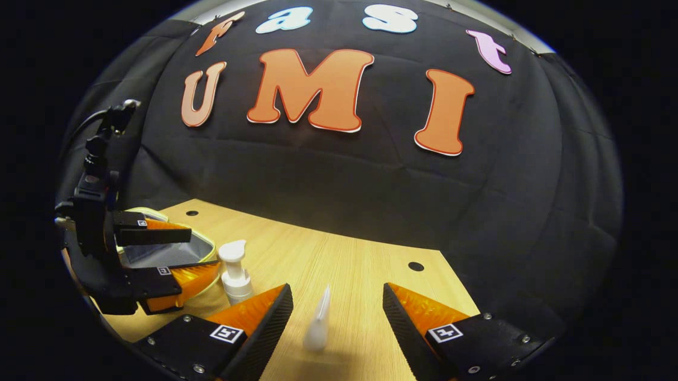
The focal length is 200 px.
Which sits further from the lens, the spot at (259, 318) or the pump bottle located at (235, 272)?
the pump bottle located at (235, 272)
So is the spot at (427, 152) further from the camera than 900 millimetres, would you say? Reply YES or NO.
NO
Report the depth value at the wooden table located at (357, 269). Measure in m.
0.451 metres
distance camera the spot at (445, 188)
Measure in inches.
20.3 inches
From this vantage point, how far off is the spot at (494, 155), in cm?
44.5 centimetres
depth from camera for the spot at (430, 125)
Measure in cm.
45.7 centimetres
